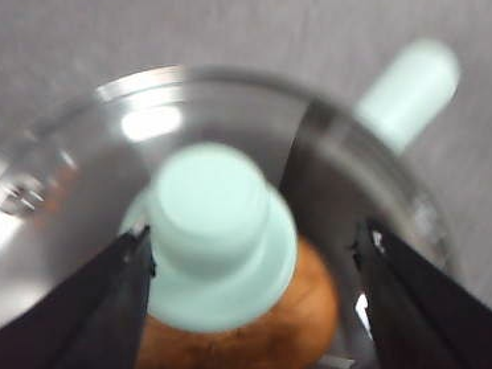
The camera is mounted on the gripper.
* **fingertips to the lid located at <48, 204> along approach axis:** 7.4 cm.
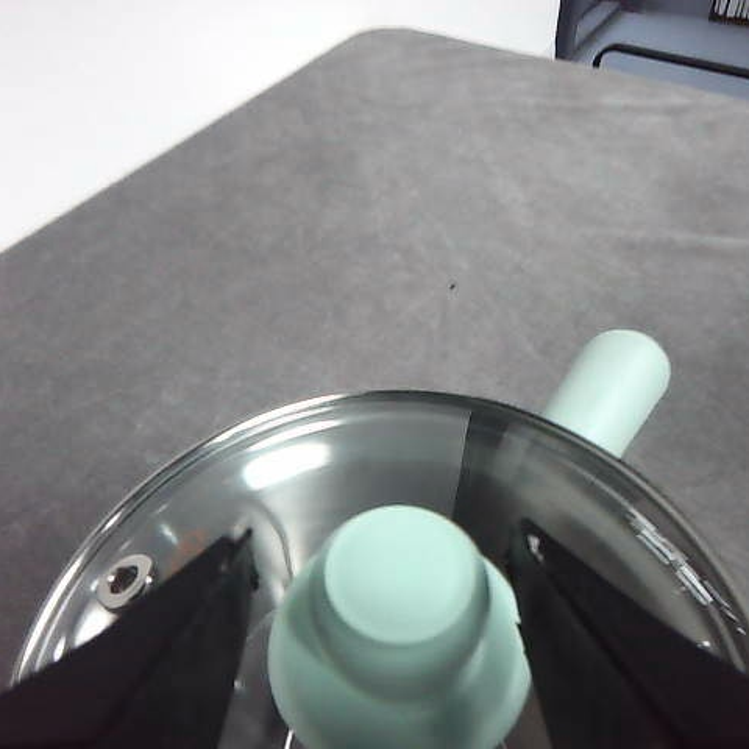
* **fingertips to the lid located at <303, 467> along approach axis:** 7.5 cm.
